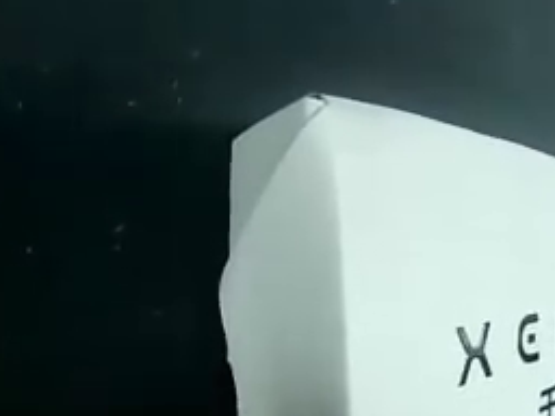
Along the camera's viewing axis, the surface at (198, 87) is 13 cm out.
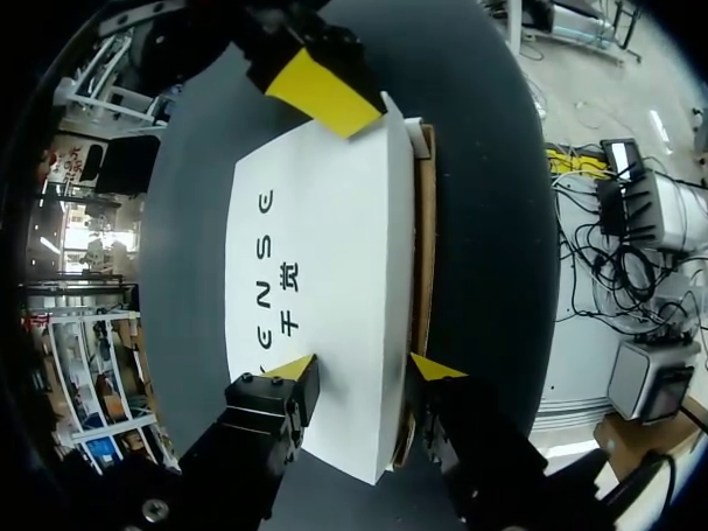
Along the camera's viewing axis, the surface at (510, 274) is 12 cm out.
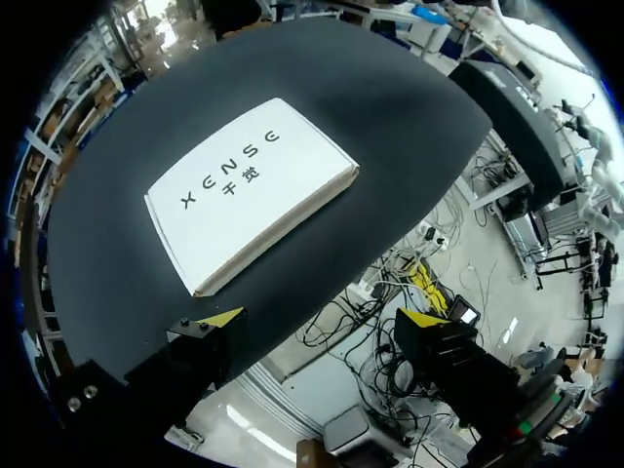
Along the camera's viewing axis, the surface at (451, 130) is 28 cm out.
